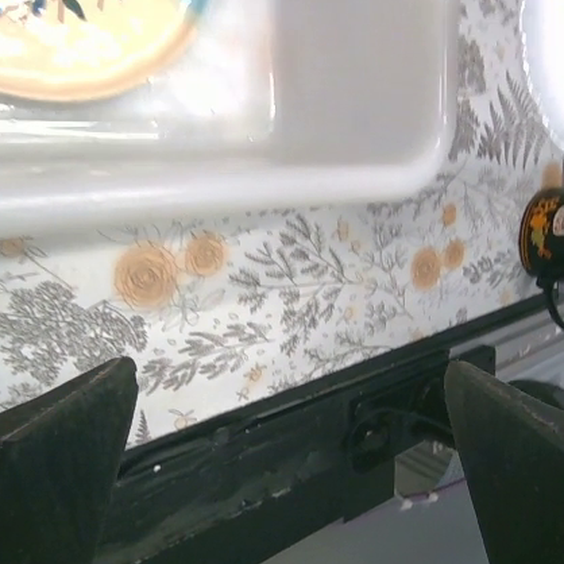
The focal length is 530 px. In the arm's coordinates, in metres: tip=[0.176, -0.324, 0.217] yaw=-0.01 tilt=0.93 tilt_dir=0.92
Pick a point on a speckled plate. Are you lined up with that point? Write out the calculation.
Speckled plate: at (39, 41)
Where the gripper would land, going straight down: (77, 291)
Offset right in the picture ≈ -0.015 m
Offset up in the picture ≈ 0.129 m
Picture right, in the arm's axes = (cos(yaw), sin(yaw)) = (cos(-0.01), sin(-0.01)) = (1.000, -0.010)
Picture up, in the arm's axes = (-sin(yaw), cos(yaw)) = (0.010, 1.000)
Move = offset right × picture right + offset up × picture up = -0.015 × (1.000, -0.010) + 0.129 × (0.010, 1.000) = (-0.014, 0.129) m
Target = tip + move = (0.176, -0.324) + (-0.014, 0.129) = (0.162, -0.195) m
Length of the move = √((-0.014)² + 0.129²) = 0.130 m
Lined up (within 0.02 m)? 0.130 ≥ 0.02, so no
